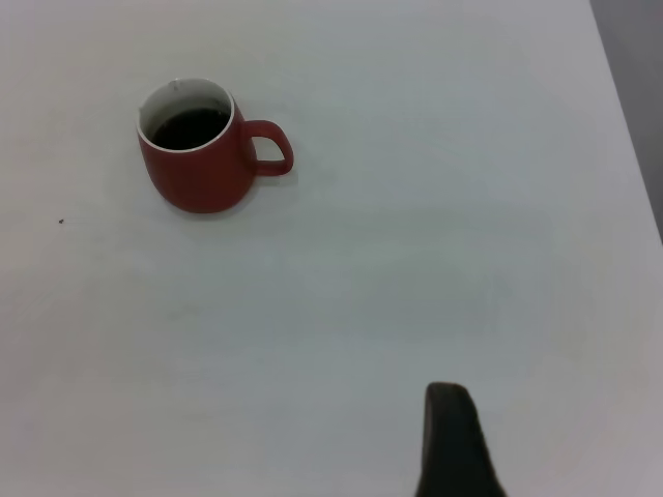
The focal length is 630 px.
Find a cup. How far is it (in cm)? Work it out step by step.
Pixel: (198, 167)
Endpoints: (171, 82), (242, 197)
Span in the image = √((242 - 171)² + (197 - 82)²) = 135 px
Physical span ≈ 12.0 cm
Depth = focal length · physical span / span in the image = 630 · 12.0 / 135 = 56.0 cm
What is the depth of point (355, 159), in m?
0.600
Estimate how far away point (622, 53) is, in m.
0.841
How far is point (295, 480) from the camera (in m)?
0.454
